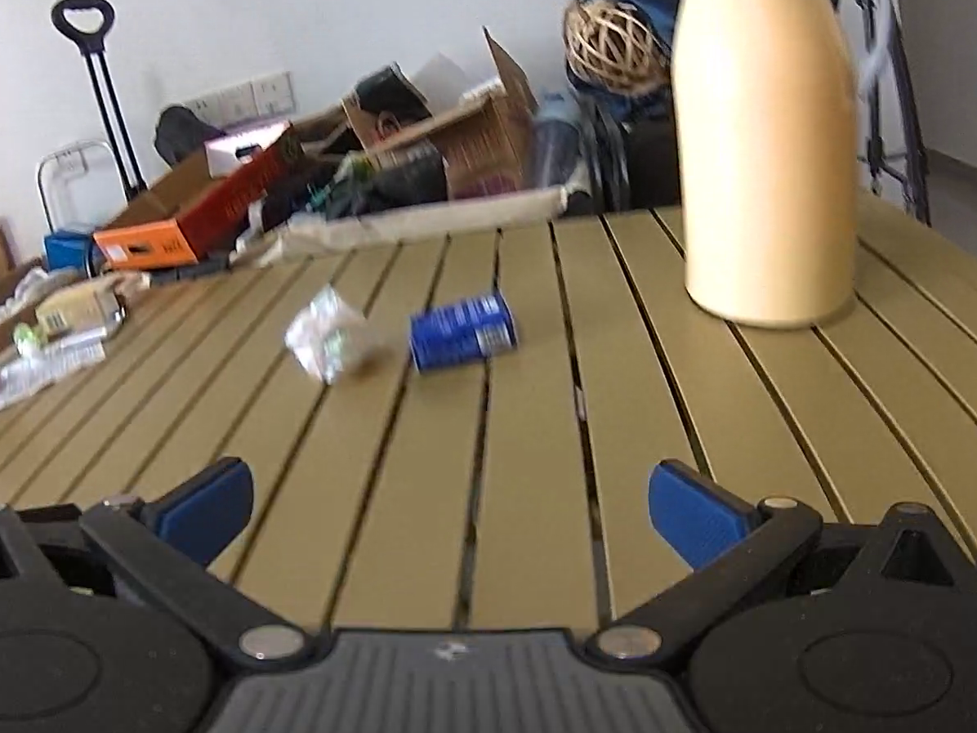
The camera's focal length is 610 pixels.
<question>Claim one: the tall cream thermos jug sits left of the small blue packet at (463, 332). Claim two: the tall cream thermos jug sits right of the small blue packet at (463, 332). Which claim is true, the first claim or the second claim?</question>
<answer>The second claim.</answer>
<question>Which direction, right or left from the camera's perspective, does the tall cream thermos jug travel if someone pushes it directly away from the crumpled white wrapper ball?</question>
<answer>Right.</answer>
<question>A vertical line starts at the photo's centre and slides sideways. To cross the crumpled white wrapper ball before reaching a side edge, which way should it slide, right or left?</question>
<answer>Left.</answer>
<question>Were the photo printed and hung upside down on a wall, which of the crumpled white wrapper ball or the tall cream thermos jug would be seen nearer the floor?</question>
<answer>The tall cream thermos jug.</answer>
